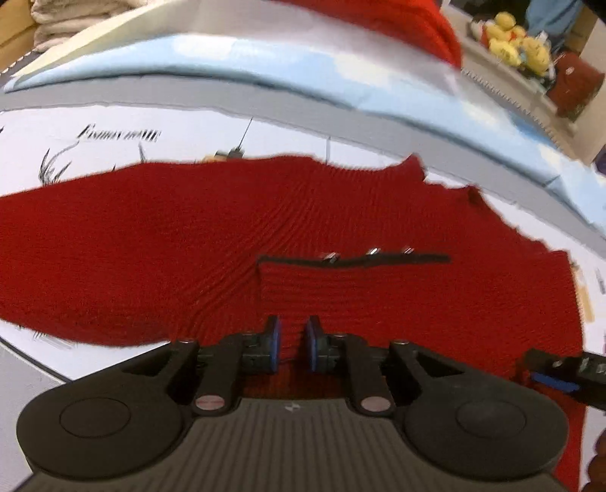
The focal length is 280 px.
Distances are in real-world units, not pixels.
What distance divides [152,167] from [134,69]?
0.280 metres

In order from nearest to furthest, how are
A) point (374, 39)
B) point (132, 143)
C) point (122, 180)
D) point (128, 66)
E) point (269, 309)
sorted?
1. point (269, 309)
2. point (122, 180)
3. point (132, 143)
4. point (128, 66)
5. point (374, 39)

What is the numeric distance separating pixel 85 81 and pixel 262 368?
0.556 m

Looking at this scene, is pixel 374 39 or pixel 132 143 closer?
pixel 132 143

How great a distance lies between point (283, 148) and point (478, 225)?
24.3 cm

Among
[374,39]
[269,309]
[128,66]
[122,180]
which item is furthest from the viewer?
[374,39]

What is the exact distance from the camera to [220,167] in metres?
0.254

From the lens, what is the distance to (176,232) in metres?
0.205

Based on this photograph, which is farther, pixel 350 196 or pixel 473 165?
pixel 473 165

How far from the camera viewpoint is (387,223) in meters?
0.244

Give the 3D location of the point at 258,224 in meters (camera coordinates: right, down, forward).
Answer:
(-0.029, -0.022, 0.221)

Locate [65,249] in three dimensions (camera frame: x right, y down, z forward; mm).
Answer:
(-192, -2, 179)

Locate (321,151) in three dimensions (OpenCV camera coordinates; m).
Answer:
(0.031, -0.115, 0.310)

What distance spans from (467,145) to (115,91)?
1.967 feet

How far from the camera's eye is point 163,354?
0.082 metres

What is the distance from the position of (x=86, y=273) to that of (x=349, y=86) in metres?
0.445

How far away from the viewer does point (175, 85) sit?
0.340 m

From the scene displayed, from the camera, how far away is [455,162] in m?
0.374

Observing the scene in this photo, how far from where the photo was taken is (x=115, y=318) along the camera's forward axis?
0.160 metres

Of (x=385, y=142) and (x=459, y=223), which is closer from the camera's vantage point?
(x=459, y=223)

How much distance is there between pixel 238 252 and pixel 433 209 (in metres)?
0.204

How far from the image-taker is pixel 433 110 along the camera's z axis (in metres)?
0.427

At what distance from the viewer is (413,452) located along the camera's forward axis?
4.3 cm
